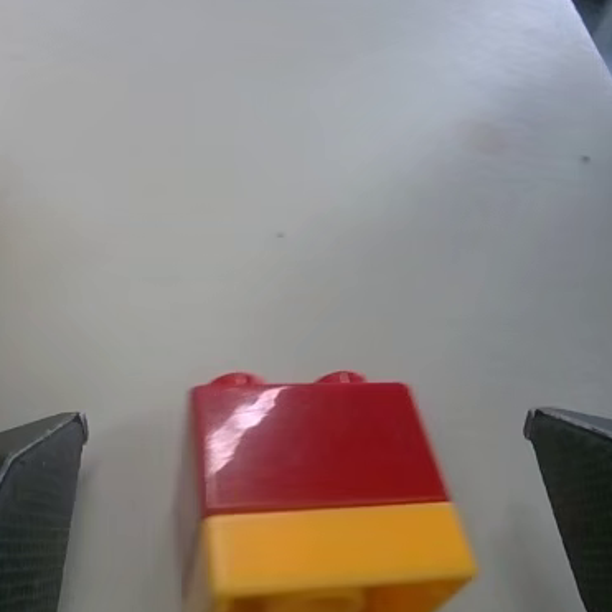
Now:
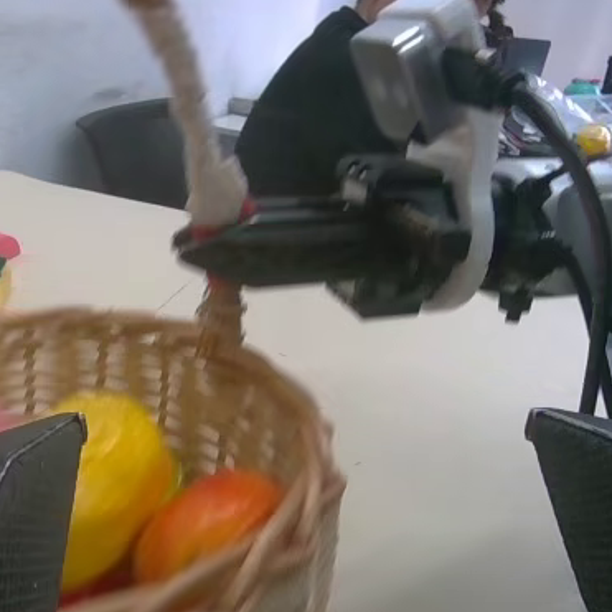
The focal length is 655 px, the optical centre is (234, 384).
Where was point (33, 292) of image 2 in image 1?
out of view
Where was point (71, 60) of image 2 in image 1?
out of view
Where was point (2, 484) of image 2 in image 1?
on the gripper
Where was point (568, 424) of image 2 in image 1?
on the gripper
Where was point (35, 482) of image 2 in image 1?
on the gripper
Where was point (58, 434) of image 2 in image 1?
on the gripper
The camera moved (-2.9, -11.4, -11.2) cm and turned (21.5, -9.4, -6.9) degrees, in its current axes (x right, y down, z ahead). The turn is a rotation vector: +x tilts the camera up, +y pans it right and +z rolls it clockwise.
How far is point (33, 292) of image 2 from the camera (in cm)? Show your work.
In image 1: out of view, so can't triangulate
Estimated depth ≈ 59.6 cm
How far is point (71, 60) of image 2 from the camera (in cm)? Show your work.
In image 1: out of view, so can't triangulate
Estimated depth ≈ 92.7 cm
